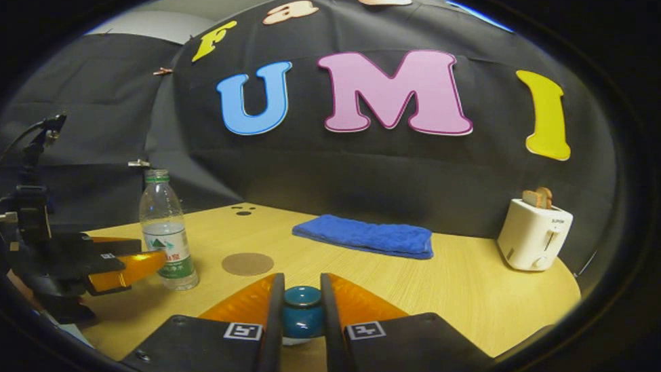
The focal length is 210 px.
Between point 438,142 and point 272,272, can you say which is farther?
point 438,142

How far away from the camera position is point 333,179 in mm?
622

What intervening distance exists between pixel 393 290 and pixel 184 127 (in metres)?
1.040

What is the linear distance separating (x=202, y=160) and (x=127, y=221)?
1.912 feet

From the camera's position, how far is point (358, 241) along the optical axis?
1.482ft

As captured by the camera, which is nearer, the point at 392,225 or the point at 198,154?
the point at 392,225

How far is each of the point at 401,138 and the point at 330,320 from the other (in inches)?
19.99

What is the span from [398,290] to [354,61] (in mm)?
612

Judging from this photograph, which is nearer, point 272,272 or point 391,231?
point 272,272

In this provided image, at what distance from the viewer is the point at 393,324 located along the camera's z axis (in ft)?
0.209

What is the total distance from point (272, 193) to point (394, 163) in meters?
0.450

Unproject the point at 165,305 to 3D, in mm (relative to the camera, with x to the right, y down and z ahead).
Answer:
(-222, 183, 159)

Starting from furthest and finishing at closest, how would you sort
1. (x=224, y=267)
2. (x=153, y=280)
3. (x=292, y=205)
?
(x=292, y=205), (x=224, y=267), (x=153, y=280)

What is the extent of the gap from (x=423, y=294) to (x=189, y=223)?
684 mm

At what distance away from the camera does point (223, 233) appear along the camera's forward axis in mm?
492

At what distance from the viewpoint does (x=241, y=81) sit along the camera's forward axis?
607 mm

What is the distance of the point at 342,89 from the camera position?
0.509 m

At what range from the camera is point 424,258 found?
38.4cm

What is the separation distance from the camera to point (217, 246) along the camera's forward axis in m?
0.404

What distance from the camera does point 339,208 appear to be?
25.66 inches

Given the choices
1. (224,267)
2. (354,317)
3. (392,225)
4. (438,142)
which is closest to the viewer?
(354,317)

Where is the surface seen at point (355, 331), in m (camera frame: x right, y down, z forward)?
(0.013, 0.064, 0.061)

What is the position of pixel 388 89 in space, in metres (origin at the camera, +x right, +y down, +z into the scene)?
(0.162, -0.287, 0.460)
